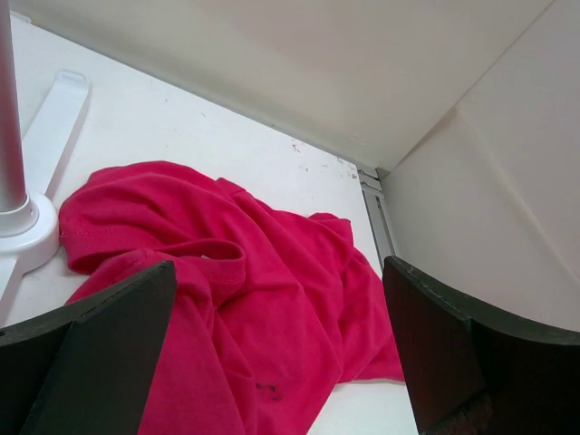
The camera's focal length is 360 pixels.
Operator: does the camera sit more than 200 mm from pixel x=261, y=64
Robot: yes
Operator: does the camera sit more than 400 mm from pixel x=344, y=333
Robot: no
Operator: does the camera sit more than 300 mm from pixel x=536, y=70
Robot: yes
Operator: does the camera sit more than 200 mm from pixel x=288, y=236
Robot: yes
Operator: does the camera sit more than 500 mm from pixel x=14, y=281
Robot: no
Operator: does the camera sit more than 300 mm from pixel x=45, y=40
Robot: yes
